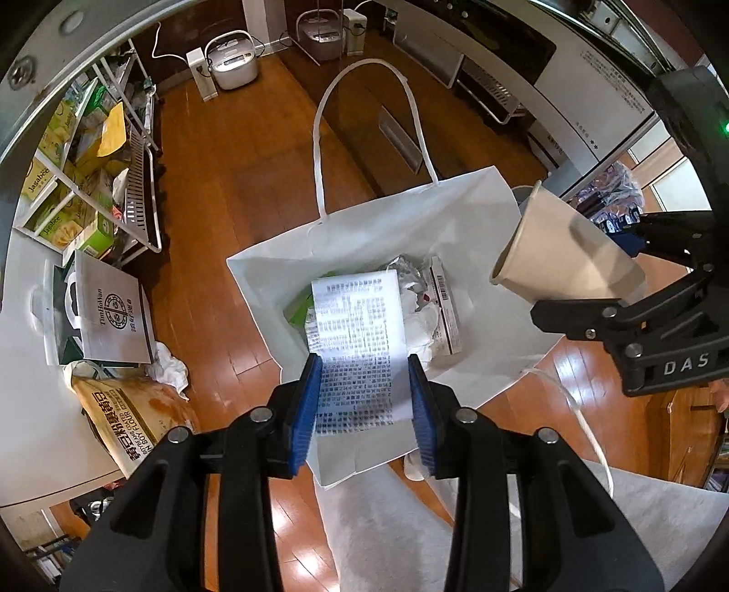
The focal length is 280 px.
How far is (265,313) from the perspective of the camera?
0.668 feet

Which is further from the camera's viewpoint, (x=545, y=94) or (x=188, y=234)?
(x=188, y=234)

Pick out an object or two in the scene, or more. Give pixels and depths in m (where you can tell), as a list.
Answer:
- flour sack (132, 423)
- grey printed bag (113, 313)
- printed paper slip (356, 328): 0.118 m
- small box (444, 305): 0.381 m
- grey mat (387, 523)
- beige paper cup (561, 246): 0.108 m

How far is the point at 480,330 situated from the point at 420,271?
0.123 metres

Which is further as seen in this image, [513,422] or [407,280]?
[513,422]

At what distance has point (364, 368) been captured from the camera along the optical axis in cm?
11.4

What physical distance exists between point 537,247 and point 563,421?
948 mm

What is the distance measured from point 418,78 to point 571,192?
0.292 metres

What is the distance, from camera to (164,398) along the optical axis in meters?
0.523

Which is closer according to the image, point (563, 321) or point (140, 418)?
point (563, 321)

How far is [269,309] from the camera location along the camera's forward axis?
0.219 m

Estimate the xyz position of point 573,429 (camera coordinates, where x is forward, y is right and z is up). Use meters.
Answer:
(0.691, 0.744, -0.463)

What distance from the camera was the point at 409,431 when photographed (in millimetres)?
182

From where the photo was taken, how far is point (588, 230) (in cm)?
10.9

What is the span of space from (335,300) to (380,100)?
21.26 inches

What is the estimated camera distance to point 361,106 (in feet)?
1.828

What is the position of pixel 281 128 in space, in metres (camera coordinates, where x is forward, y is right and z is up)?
(0.833, -0.285, 0.601)

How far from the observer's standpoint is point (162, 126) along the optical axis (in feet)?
2.663
